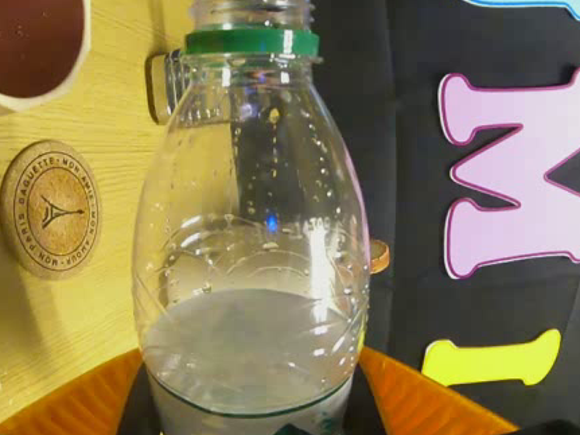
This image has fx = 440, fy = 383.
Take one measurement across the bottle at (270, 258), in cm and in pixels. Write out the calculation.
Real size ≈ 5.6 cm
Edges: (132, 258), (366, 258)
Apparent size = 366 − 132 = 234 px
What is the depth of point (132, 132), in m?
0.361
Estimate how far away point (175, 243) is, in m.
0.096
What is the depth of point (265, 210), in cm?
9.3
